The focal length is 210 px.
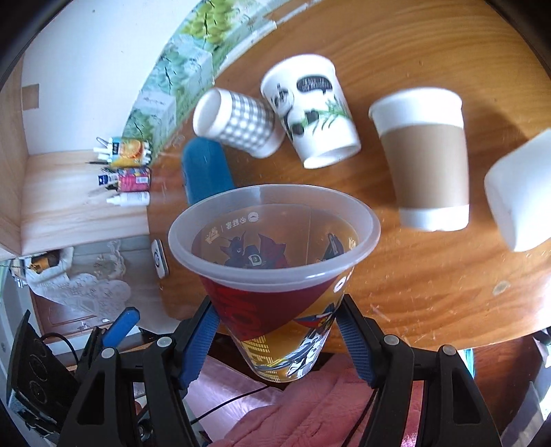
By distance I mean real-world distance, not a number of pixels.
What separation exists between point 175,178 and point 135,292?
407mm

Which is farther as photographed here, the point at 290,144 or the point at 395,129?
the point at 290,144

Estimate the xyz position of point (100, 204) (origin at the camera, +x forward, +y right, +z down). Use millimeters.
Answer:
(433, -502, -109)

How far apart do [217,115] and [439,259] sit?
0.741ft

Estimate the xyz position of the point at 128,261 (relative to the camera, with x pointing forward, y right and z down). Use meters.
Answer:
(0.548, -0.474, 0.057)

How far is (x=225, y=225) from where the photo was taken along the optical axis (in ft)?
0.370

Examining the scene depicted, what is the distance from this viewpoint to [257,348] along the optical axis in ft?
0.303

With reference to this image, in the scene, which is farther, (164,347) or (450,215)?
(450,215)

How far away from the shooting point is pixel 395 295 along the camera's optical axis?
16.5 cm

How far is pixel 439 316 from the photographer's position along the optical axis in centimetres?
13.8

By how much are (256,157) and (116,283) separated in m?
0.554

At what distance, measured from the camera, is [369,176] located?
167 mm

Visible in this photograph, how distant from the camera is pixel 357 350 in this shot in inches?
3.05

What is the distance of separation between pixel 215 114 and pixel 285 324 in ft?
0.594

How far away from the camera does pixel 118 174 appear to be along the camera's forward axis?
43.4cm

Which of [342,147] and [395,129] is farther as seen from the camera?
[342,147]

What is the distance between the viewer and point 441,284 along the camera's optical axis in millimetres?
137
